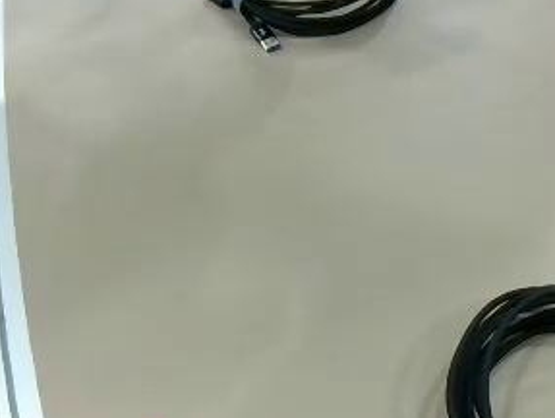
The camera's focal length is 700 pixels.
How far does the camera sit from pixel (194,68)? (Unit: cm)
Around 53.7cm

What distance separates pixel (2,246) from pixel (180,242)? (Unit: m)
Around 0.303m

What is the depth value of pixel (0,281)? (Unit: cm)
Around 61.8cm

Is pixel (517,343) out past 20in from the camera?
No

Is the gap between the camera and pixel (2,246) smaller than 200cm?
Yes

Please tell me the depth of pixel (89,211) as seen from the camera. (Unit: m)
Around 0.456m

